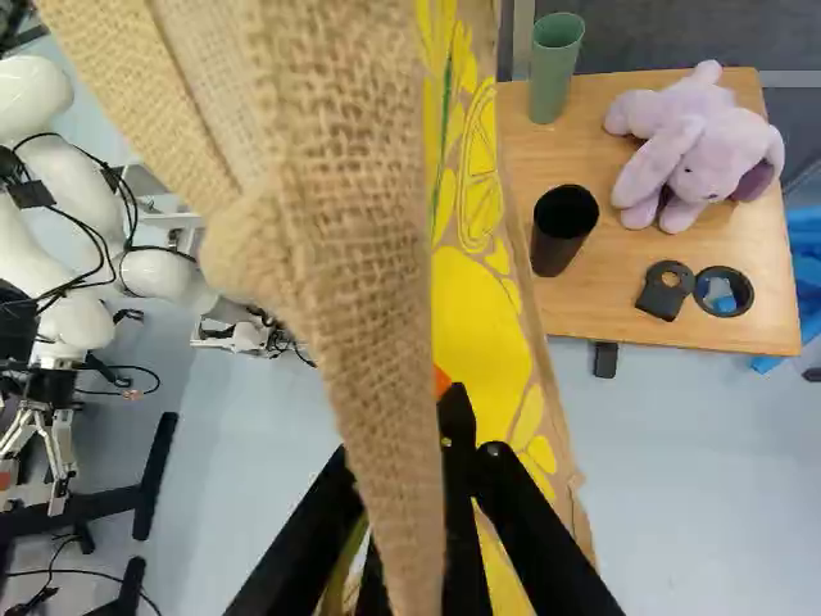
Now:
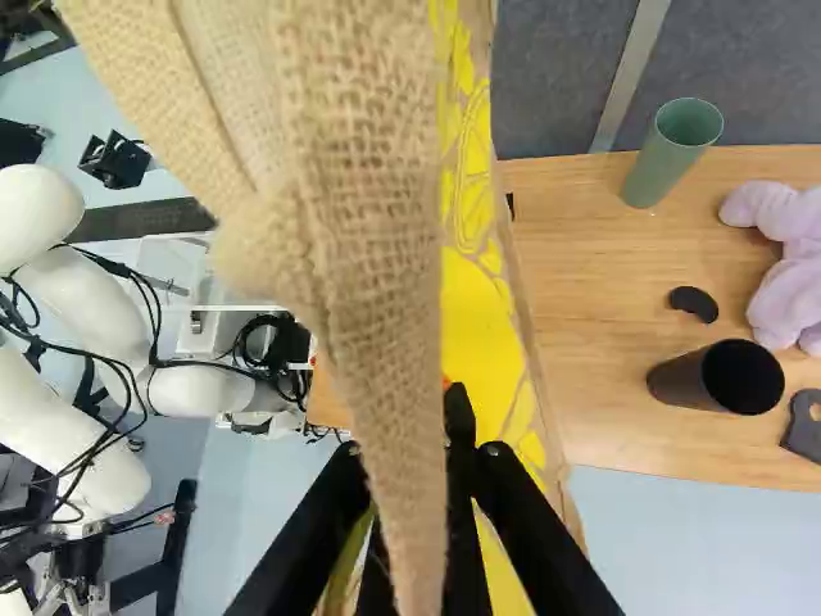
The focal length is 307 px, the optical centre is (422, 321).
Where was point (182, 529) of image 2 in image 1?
[161, 458]
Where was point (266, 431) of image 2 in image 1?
[229, 337]
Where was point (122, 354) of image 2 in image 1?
[100, 231]
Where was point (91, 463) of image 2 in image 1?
[64, 295]
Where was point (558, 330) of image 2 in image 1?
hidden
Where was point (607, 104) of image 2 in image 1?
[515, 33]
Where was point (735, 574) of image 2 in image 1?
[660, 496]
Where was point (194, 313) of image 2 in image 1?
[171, 231]
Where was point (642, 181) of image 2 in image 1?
[536, 94]
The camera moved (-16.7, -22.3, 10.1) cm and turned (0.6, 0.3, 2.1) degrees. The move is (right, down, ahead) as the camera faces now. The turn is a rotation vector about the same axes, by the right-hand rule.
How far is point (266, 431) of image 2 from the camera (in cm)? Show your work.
Same point in image 1: (229, 337)
Lens distortion: small
Corrected for the turn = (229, 337) rotated by (-0.6, -0.3, -2.1) degrees = (227, 347)
Shift in y = 347 - 431 = -84 px
Pixels from centre = 347 - 321 = 26 px
Depth = (focal length * move down - pixels from centre * move ahead) / shift = (307 * (-22.3) - 26 * 10.1) / (-84) = (-6846.1 - 262.6) / (-84) = -7108.7 / (-84) = 84.6 cm
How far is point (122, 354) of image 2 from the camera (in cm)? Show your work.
Same point in image 1: (100, 231)
Lens distortion: too large to triangulate
Depth by eye: about 54.4 cm
